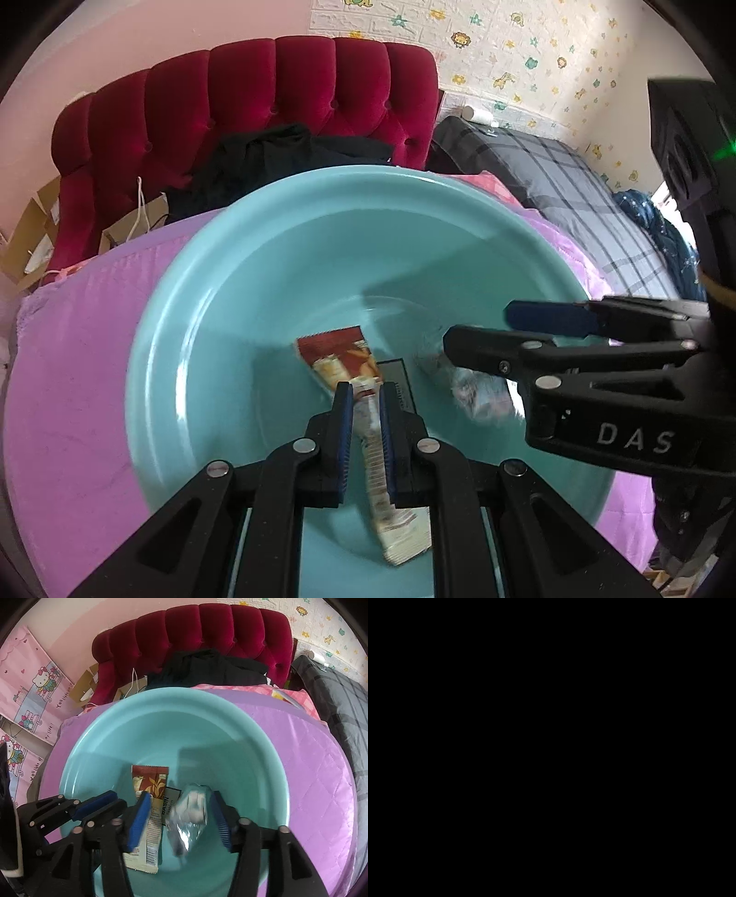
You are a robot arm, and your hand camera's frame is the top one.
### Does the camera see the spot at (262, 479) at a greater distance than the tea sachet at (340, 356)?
No

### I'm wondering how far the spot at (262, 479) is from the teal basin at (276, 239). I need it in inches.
Approx. 5.4 in

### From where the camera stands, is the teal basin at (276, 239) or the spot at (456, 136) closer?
The teal basin at (276, 239)

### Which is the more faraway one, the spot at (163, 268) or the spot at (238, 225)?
The spot at (163, 268)

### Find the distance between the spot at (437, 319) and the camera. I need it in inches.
Approx. 9.0 in

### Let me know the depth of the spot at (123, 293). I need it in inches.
Approx. 7.5 in

